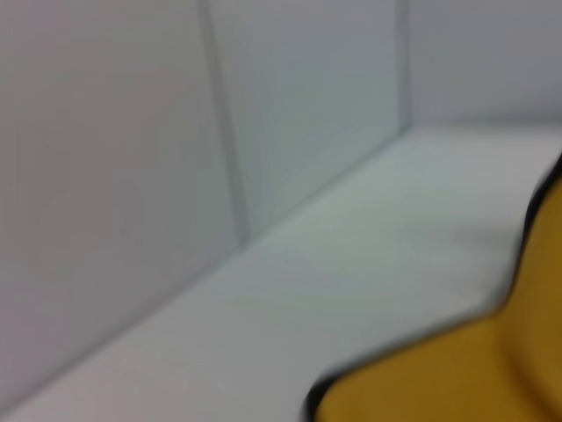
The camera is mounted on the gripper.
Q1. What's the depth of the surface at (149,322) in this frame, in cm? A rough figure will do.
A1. approx. 53 cm

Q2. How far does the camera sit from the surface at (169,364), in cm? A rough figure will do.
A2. approx. 47 cm

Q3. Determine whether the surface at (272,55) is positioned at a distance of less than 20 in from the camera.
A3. no

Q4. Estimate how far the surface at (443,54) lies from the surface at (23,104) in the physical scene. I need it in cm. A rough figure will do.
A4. approx. 62 cm

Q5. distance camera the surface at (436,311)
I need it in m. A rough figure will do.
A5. approx. 0.47 m

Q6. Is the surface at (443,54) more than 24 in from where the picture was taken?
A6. yes

